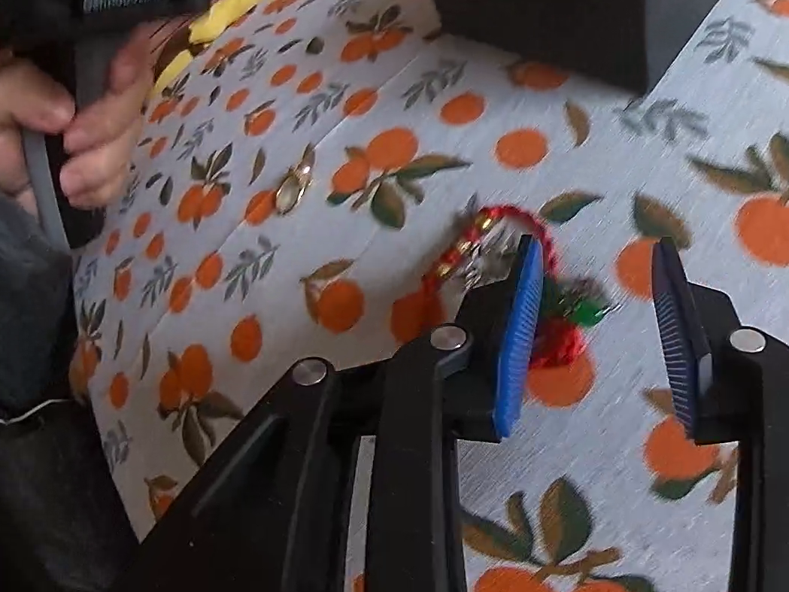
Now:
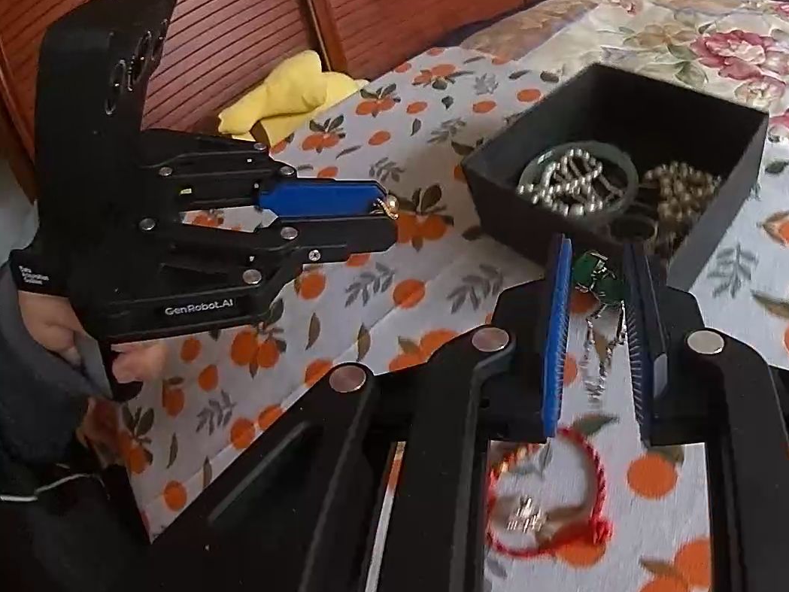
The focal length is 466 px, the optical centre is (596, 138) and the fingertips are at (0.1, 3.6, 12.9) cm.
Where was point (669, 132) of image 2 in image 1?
out of view
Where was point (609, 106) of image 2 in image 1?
out of view
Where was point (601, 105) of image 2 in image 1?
out of view
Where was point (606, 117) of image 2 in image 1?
out of view
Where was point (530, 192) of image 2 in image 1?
out of view
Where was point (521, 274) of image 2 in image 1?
[486, 60]
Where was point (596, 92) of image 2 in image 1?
out of view
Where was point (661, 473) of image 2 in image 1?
[643, 264]
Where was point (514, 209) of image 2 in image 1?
out of view
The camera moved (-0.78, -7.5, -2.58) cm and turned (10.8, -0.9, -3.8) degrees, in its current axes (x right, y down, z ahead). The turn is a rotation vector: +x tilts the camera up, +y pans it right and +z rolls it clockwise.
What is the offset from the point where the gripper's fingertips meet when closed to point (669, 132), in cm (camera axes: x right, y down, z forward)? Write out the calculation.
In image 1: out of view, so can't triangulate
Depth by eye ~ 29.7 cm
Right of the camera = (x - centre x) * depth / focal length = (669 - 596) * 29.7 / 466 = 4.7 cm
Down from the camera = (y - centre y) * depth / focal length = (132 - 138) * 29.7 / 466 = -0.4 cm
From the fingertips = (right, down, depth) - fingertips = (4.7, -0.4, 29.7) - (0.1, 3.6, 12.9) = (4.6, -4.0, 16.8) cm
Is that point where the fingertips would close? no
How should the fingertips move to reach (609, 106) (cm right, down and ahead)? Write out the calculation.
In image 1: out of view, so can't triangulate
Depth by eye ~ 31.9 cm
Right of the camera = (x - centre x) * depth / focal length = (609 - 596) * 31.9 / 466 = 0.9 cm
Down from the camera = (y - centre y) * depth / focal length = (106 - 138) * 31.9 / 466 = -2.2 cm
From the fingertips = (right, down, depth) - fingertips = (0.9, -2.2, 31.9) - (0.1, 3.6, 12.9) = (0.8, -5.8, 19.0) cm
Is that point where the fingertips would close? no
